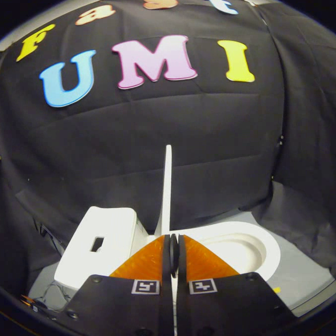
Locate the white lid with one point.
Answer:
(167, 186)

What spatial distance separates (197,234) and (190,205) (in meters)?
0.419

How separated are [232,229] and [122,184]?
64.6cm

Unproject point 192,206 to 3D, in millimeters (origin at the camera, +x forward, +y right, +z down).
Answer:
(1031, 161, 293)

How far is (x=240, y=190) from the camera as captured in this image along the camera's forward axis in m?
1.005

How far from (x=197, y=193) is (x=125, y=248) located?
0.686 metres

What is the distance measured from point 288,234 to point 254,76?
1325 millimetres

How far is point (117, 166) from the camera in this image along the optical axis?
837 millimetres

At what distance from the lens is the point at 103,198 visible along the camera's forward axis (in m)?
0.928

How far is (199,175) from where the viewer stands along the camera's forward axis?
90.6 cm

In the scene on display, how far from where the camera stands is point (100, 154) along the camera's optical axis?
2.607 ft

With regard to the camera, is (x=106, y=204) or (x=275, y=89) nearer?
(x=275, y=89)

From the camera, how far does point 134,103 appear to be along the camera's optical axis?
2.263 feet

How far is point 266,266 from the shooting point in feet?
1.204

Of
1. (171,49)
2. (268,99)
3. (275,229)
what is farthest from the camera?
(275,229)

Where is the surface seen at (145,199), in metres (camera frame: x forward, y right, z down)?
(0.963, -0.139, 0.228)

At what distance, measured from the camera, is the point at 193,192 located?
3.176 ft

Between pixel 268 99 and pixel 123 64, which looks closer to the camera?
pixel 123 64
